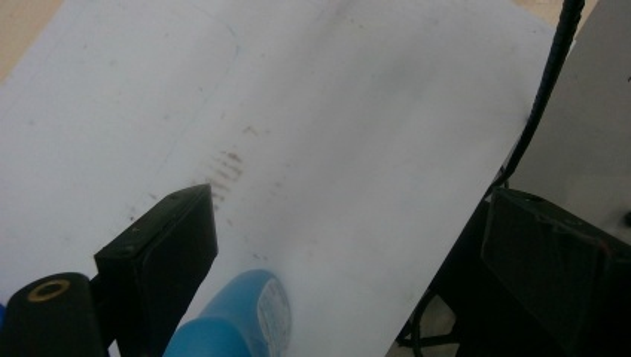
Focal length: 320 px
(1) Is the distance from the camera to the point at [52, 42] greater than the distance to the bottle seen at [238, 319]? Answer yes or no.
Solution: Yes.
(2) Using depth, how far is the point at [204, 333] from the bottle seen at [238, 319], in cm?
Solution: It comes to 2.4 cm.
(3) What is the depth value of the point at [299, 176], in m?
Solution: Its depth is about 0.338 m.
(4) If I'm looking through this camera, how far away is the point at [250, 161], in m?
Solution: That's 0.340 m.
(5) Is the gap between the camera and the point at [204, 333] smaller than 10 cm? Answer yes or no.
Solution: No.
